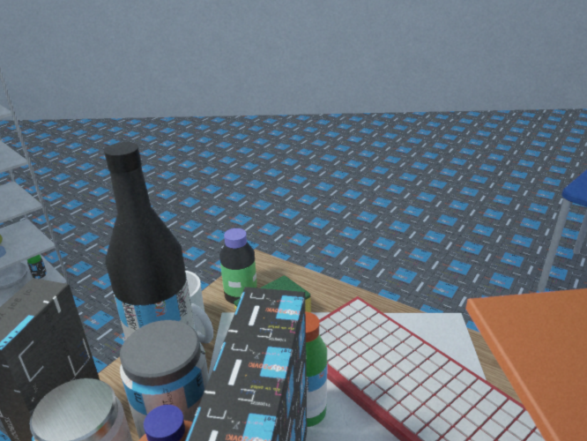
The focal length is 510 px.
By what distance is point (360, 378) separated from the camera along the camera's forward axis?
0.586 metres

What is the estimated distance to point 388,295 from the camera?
2114 millimetres

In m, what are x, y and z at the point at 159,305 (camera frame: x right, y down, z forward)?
(-0.134, 0.085, 0.508)

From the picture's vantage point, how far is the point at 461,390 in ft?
1.868

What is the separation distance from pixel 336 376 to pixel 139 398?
0.241 meters

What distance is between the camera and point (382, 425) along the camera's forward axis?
0.548m

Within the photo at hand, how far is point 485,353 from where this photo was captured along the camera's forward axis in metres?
0.640

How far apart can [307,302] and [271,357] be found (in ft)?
1.024

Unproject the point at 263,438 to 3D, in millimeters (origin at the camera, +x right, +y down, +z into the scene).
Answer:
(-19, 139, 321)

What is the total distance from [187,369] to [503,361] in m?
0.300

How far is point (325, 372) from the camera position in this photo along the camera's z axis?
20.75 inches

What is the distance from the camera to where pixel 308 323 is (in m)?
0.502

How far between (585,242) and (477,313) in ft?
8.313

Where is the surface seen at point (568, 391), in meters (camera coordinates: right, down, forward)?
(0.108, 0.067, 0.199)

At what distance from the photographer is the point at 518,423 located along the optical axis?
531 millimetres

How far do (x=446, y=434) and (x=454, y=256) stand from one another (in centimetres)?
191.1

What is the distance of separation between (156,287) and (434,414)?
322 mm

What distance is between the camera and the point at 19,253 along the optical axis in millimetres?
2078
